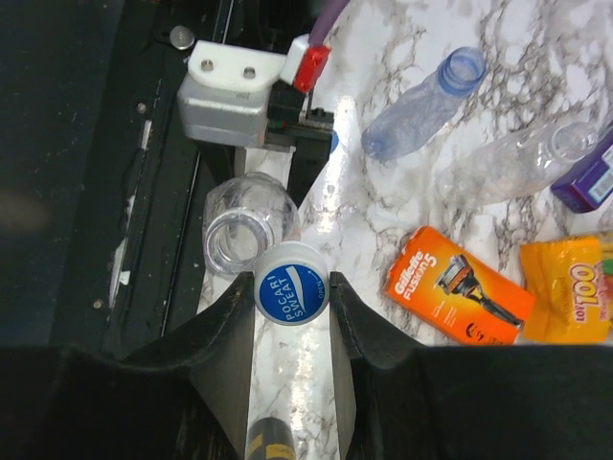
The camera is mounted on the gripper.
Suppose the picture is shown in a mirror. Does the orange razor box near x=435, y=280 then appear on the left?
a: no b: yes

b: yes

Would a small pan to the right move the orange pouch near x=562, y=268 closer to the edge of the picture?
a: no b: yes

a: no

